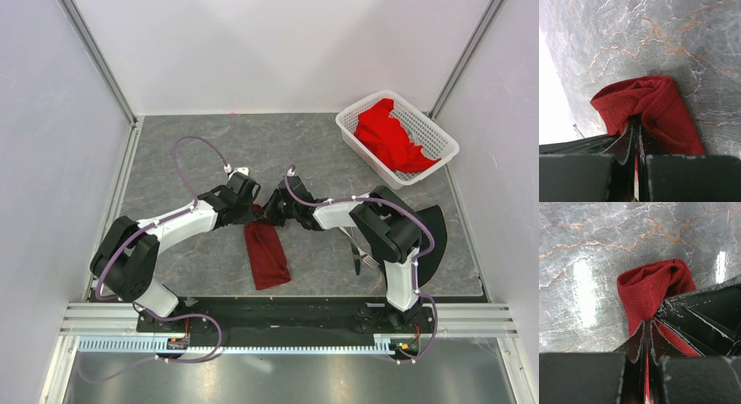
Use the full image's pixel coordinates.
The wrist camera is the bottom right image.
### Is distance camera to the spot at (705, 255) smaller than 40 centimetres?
Yep

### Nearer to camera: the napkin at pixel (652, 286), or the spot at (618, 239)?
Pretty sure it's the napkin at pixel (652, 286).

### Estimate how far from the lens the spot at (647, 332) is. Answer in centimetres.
It's 11.2 centimetres away.

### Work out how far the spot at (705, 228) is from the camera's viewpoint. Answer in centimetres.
17.0 centimetres or so.

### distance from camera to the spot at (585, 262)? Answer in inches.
Depth: 6.5 inches.

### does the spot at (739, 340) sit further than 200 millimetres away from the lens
Nope

